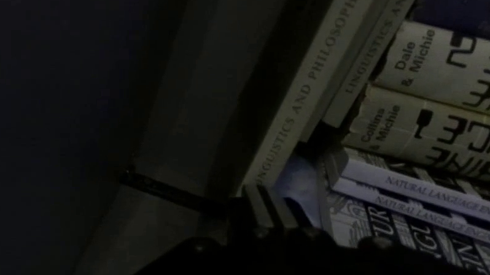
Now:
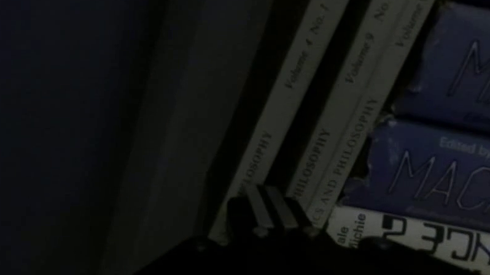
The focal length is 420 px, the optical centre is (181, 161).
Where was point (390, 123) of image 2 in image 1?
out of view
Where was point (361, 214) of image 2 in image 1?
[430, 28]
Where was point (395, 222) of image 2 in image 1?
[465, 40]
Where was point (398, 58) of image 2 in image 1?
out of view
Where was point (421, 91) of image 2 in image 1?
out of view
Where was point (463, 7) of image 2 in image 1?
out of view
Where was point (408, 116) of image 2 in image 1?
out of view
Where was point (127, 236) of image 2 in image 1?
[169, 115]
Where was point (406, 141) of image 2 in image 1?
out of view
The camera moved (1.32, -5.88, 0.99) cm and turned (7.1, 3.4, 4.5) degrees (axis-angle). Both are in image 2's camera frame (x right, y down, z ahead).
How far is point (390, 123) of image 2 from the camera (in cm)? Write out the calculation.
Match in image 1: out of view, so can't triangulate
Depth ≈ 15.1 cm
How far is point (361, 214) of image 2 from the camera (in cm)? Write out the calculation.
Match in image 1: (430, 28)
Lens distortion: small
Corrected for the turn = (430, 28) rotated by (-7.1, -3.4, -4.5) degrees = (382, 70)
Shift in y = 70 − 214 = -144 px
Pixels from centre = 70 − 161 = -91 px
Depth = (focal length × move down − pixels from centre × move ahead) ÷ shift = (420 × (-5.88) − (-91) × 0.99) ÷ (-144) = (-2469.6 − (-90.09)) ÷ (-144) = -2379.51 ÷ (-144) = 16.5 cm
